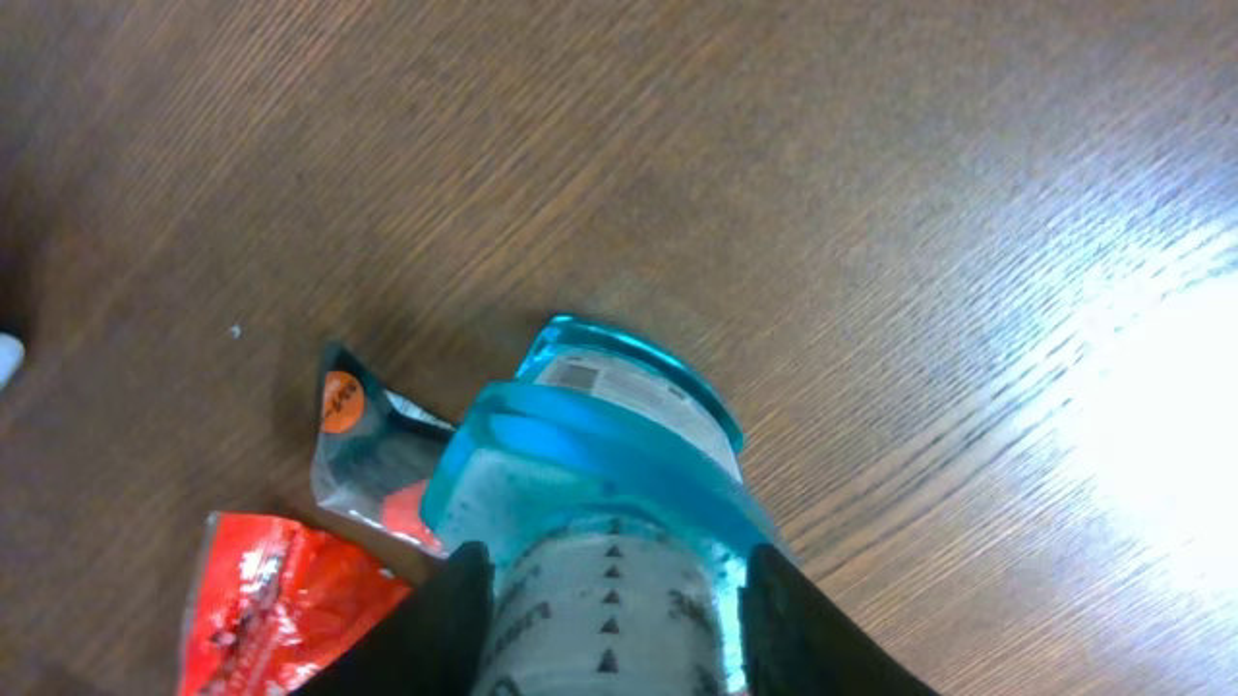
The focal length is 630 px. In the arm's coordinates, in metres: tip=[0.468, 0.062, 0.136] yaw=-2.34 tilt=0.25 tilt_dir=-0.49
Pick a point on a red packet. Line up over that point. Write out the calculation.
Red packet: at (294, 592)
Where the gripper would land: (642, 369)
Gap right in the picture ≈ -0.126 m
Gap up in the picture ≈ -0.081 m
Picture right, in the arm's axes = (cos(yaw), sin(yaw)) = (cos(-2.34), sin(-2.34)) = (-0.696, -0.718)
Picture up, in the arm's axes = (-sin(yaw), cos(yaw)) = (0.718, -0.696)
Move = gap right × picture right + gap up × picture up = -0.126 × (-0.696, -0.718) + (-0.081) × (0.718, -0.696) = (0.030, 0.147) m
New position = tip + move = (0.468, 0.062) + (0.030, 0.147) = (0.498, 0.209) m
Distance to move = √(0.030² + 0.147²) = 0.150 m
Lined up already (within 0.02 m)? 0.150 ≥ 0.02, so no
